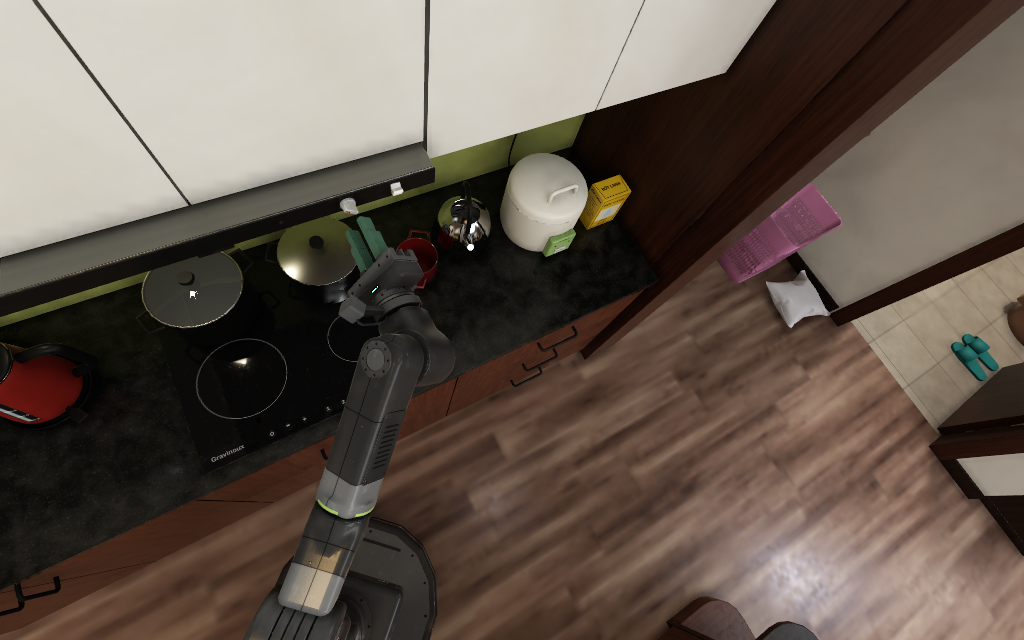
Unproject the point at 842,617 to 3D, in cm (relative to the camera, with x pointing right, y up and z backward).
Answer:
(149.1, -134.2, -208.1)

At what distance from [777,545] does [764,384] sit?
2.553 ft

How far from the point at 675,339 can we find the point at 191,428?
6.982 ft

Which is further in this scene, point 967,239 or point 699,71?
point 967,239

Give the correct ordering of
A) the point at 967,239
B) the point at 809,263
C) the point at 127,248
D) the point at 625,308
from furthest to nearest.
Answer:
the point at 809,263, the point at 967,239, the point at 625,308, the point at 127,248

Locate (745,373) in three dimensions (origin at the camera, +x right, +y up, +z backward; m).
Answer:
(1.245, -0.285, -2.458)

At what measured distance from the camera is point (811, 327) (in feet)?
8.704

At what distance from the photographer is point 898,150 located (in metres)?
2.112

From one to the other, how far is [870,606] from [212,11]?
119.39 inches

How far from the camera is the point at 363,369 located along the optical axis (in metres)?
0.566

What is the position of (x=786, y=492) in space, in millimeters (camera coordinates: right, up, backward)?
(1340, -842, -2252)

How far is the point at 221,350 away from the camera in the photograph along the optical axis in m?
1.196

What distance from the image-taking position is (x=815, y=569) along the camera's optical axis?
213.9 centimetres

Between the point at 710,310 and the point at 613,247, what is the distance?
1280 mm

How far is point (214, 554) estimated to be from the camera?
5.698ft

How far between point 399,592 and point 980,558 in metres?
2.931

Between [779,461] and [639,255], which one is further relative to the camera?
[779,461]

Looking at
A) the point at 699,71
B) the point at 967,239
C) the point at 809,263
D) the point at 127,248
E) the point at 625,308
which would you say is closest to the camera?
the point at 127,248

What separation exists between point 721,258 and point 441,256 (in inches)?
74.73

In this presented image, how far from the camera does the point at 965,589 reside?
7.344 feet

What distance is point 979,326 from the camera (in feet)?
9.514

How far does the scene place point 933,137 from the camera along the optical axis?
198.5cm

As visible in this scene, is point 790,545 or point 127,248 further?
point 790,545
